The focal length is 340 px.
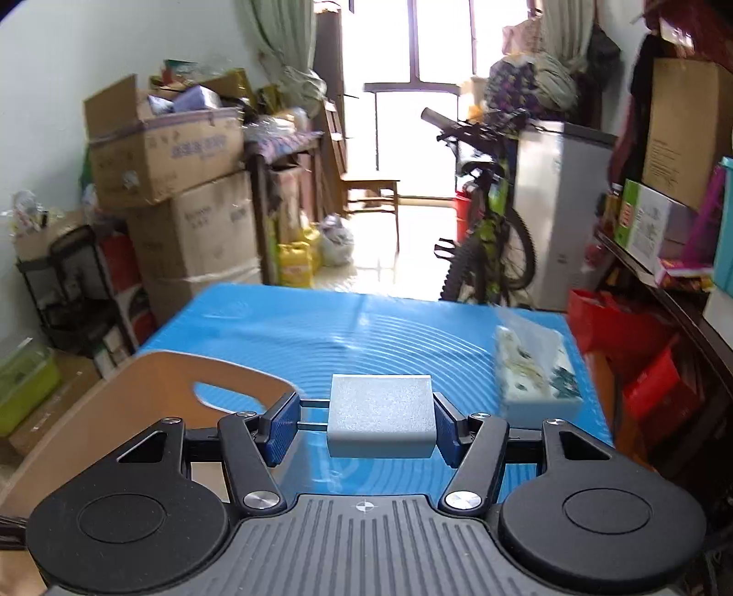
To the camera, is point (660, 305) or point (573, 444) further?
point (660, 305)

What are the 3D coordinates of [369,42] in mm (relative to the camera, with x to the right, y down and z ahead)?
(33, -2358, 2167)

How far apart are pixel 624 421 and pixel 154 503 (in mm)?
724

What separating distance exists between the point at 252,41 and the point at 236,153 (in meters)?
1.09

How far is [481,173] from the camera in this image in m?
0.78

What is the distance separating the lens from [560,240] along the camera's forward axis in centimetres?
118.9

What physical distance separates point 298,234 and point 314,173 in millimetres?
425

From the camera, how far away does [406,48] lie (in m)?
2.18

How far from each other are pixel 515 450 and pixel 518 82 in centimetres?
204.8

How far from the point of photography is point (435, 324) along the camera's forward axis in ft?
1.69

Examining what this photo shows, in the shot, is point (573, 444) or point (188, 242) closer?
point (573, 444)

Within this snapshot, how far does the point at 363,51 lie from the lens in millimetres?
2222

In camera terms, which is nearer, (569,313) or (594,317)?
(594,317)

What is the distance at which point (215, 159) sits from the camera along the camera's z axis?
2.978ft

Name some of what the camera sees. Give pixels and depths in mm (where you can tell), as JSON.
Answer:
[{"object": "bin", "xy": [151, 394], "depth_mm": 286}, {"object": "white charger block", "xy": [380, 415], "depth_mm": 117}, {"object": "blue mat", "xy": [367, 321], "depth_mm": 527}, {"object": "bicycle", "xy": [486, 239]}, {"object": "tissue box", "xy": [536, 376], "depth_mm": 326}]

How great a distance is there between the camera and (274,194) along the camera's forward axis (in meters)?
1.36

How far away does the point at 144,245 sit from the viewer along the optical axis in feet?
2.88

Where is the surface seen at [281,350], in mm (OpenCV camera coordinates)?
(-119, 37, 471)
